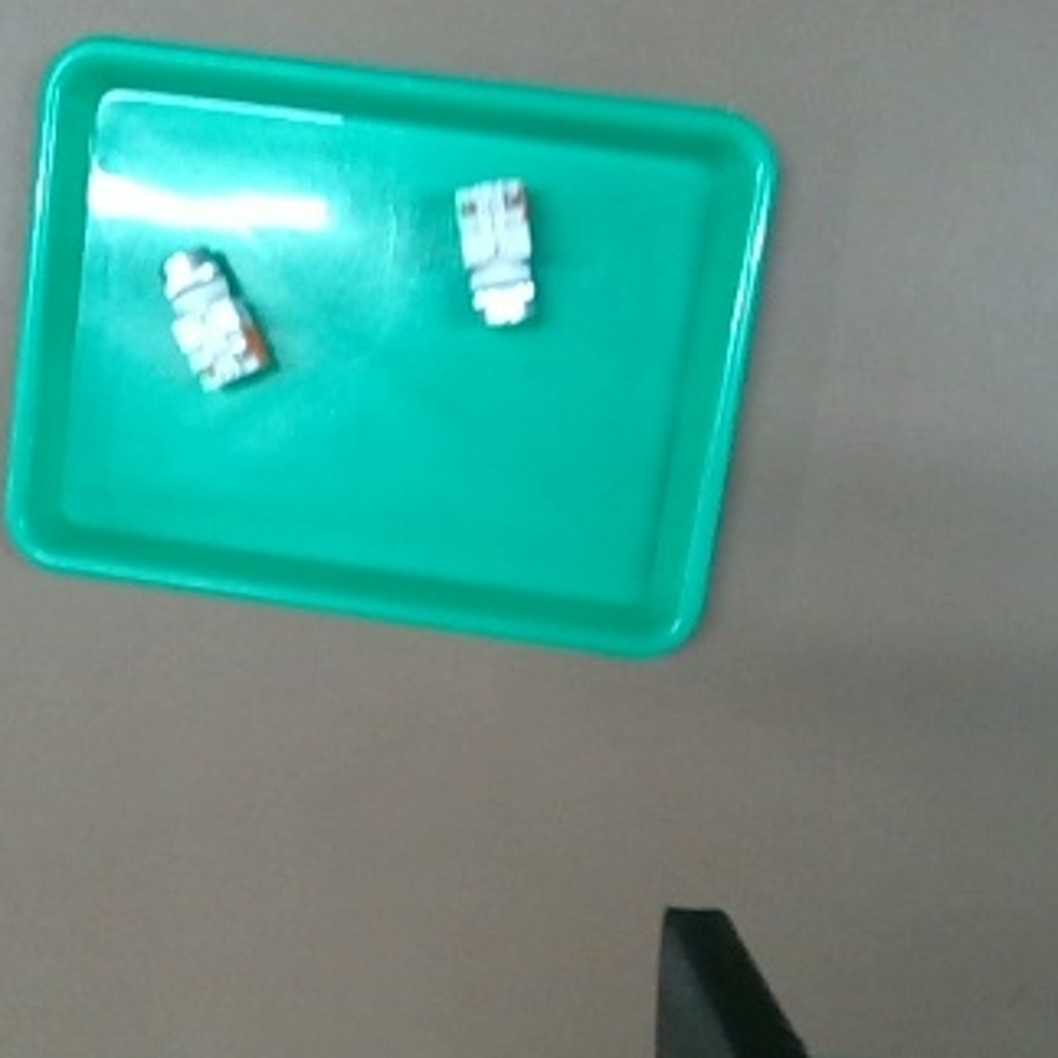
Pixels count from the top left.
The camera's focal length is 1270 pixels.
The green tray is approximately 33.4cm in width.
